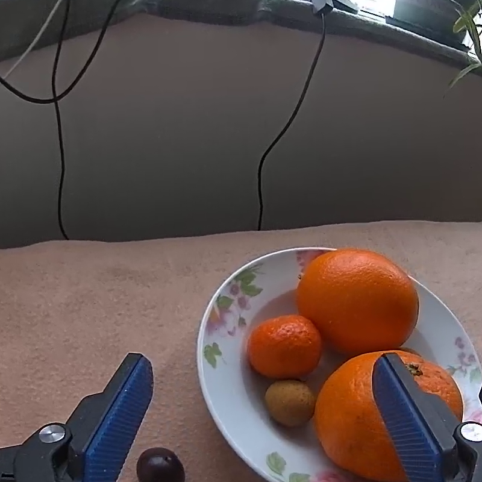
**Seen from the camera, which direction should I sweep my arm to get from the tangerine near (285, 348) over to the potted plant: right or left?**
right

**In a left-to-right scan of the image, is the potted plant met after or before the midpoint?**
after

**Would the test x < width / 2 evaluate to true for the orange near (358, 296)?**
no

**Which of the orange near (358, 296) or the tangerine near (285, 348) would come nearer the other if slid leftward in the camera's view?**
the orange

